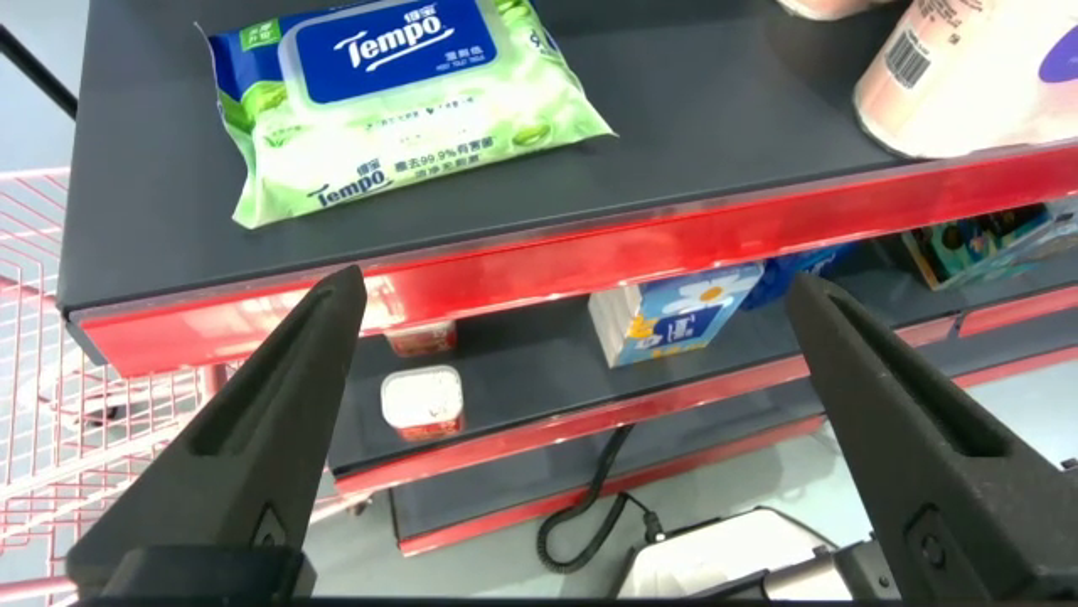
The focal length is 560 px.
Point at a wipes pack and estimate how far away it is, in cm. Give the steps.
Position in the image: (405, 102)
Edge pixels: (228, 133), (555, 47)
Span in pixels = √((555 − 228)² + (133 − 47)²) = 338 px
True span ≈ 17.9 cm
Distance = focal length × true span ÷ span in pixels = 560 × 17.9 ÷ 338 = 29.7 cm
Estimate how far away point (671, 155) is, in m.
0.333
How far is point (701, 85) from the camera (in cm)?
36.1
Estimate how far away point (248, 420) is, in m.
0.086
